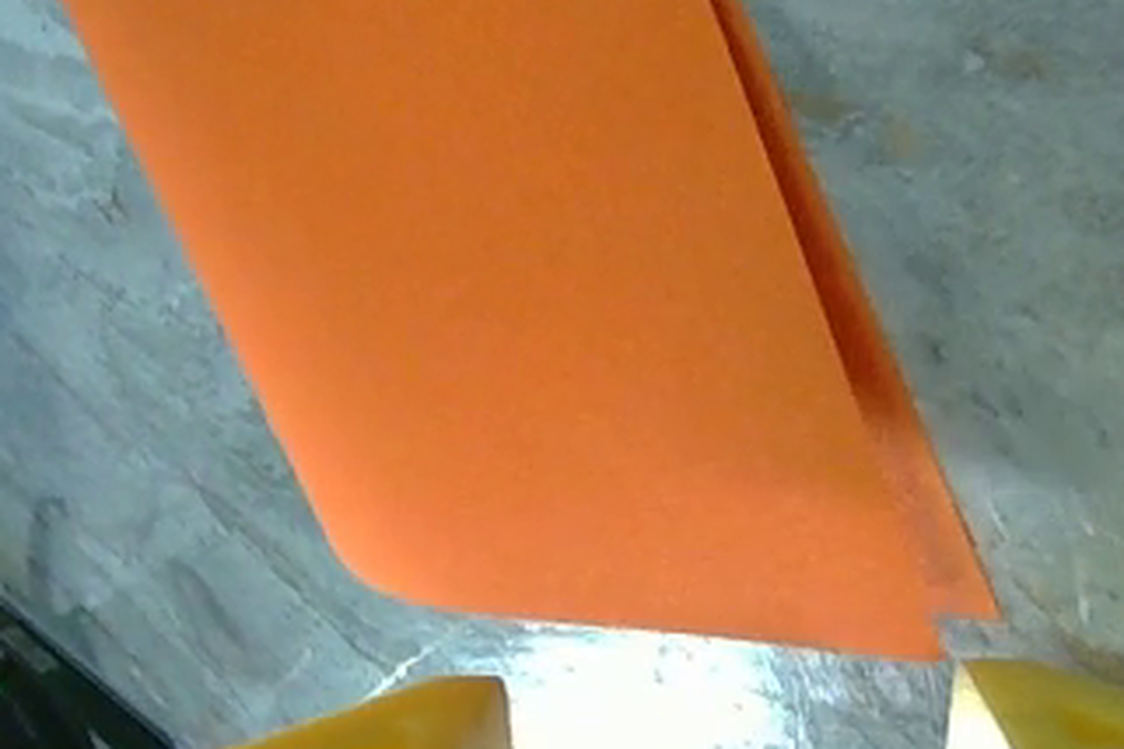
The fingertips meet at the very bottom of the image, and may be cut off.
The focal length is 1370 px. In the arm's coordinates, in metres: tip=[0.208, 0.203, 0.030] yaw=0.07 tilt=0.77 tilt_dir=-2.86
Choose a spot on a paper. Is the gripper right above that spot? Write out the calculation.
Paper: at (365, 5)
Where the gripper would land: (899, 577)
Offset right in the image ~ -0.055 m
Offset up in the image ~ 0.032 m
Image right, in the arm's axes = (cos(yaw), sin(yaw)) = (cos(0.07), sin(0.07)) = (0.998, 0.070)
Image up, in the arm's axes = (-sin(yaw), cos(yaw)) = (-0.070, 0.998)
Move = offset right * image right + offset up * image up = -0.055 * (0.998, 0.070) + 0.032 * (-0.070, 0.998) = (-0.057, 0.028) m
Target = tip + move = (0.208, 0.203) + (-0.057, 0.028) = (0.151, 0.231) m
Distance to move = sqrt((-0.057)**2 + 0.028**2) = 0.064 m
Lined up (within 0.02 m)? 0.064 >= 0.02, so no
